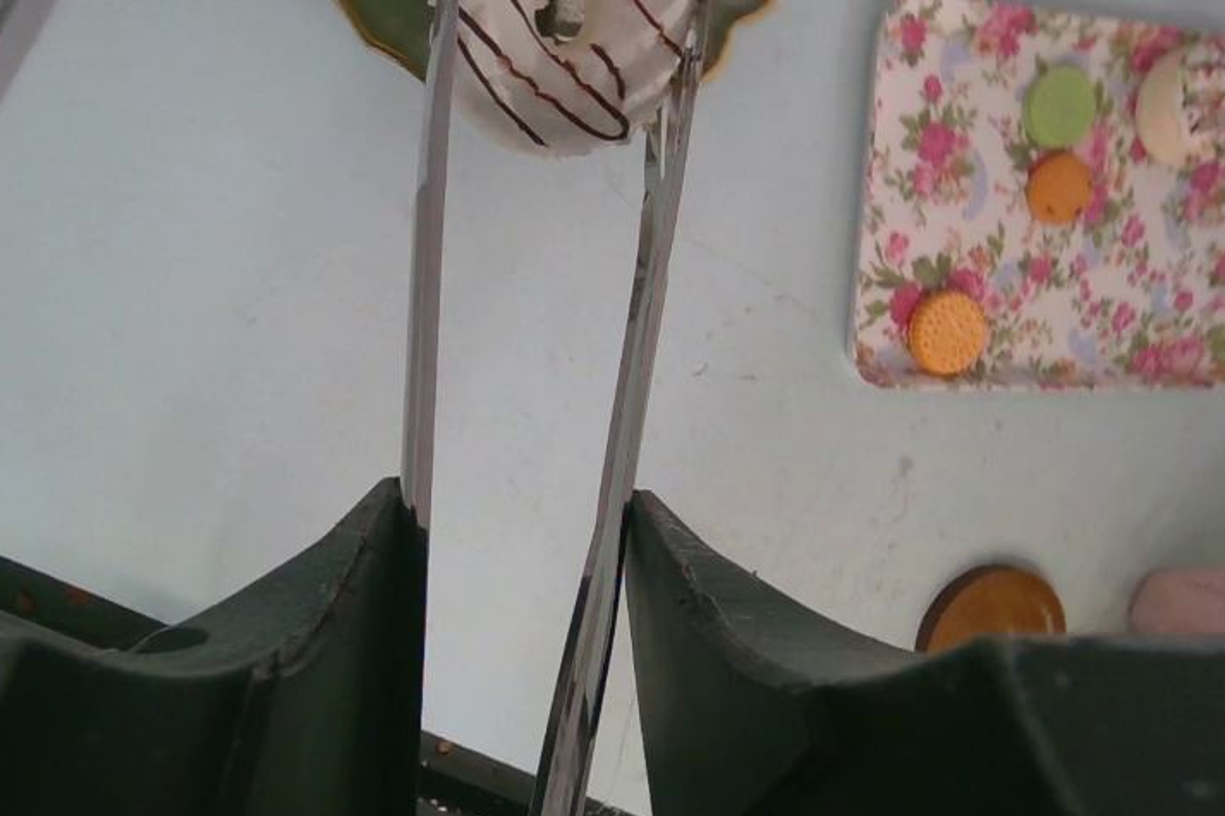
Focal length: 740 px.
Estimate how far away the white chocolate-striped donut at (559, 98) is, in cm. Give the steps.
True span ≈ 4.4 cm
Edges: (456, 78), (670, 78)
Span in pixels = 670 - 456 = 214 px
Distance = focal length · true span / span in pixels = 740 · 4.4 / 214 = 15.2 cm
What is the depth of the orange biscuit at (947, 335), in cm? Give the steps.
True span ≈ 4.9 cm
Edges: (947, 291), (947, 375)
Span in pixels = 375 - 291 = 84 px
Distance = focal length · true span / span in pixels = 740 · 4.9 / 84 = 43.2 cm
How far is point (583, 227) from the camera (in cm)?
38.4
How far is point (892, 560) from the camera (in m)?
0.460
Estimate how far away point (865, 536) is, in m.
0.453
